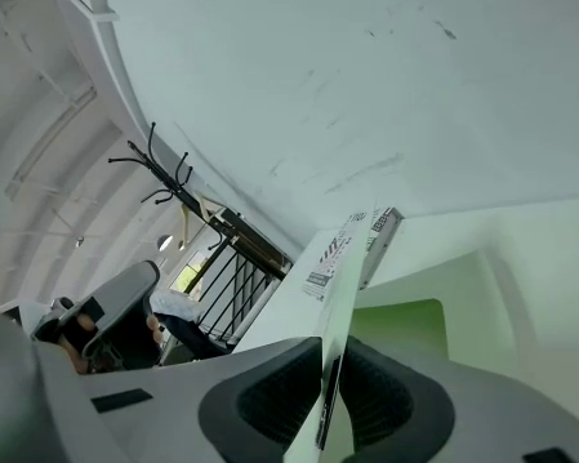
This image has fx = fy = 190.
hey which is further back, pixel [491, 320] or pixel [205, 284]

Pixel [205, 284]

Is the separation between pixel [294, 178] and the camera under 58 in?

Yes

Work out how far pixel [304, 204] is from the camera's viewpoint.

27.9 in

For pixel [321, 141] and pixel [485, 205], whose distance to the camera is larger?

Pixel [321, 141]

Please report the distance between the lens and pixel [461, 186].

9.7 in

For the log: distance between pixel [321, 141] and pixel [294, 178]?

8.4 in

